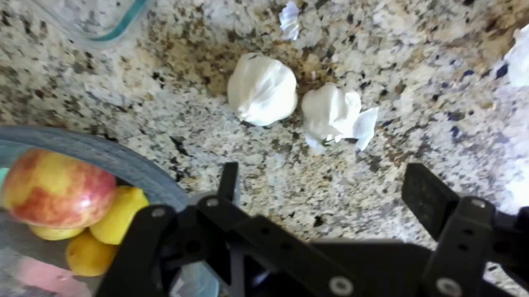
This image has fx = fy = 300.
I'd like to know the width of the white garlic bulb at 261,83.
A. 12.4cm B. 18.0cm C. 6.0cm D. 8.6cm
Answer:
C.
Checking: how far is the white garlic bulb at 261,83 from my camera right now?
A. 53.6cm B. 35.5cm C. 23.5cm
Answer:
C.
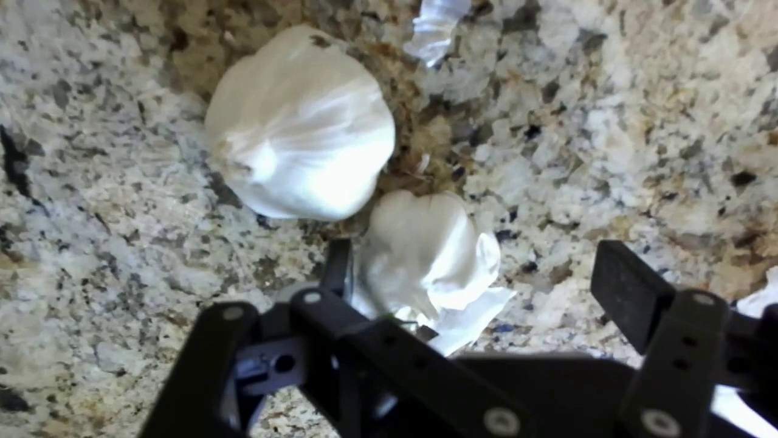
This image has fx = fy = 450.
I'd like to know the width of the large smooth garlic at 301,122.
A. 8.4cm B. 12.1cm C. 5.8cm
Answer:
C.
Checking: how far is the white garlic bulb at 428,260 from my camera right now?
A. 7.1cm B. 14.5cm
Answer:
B.
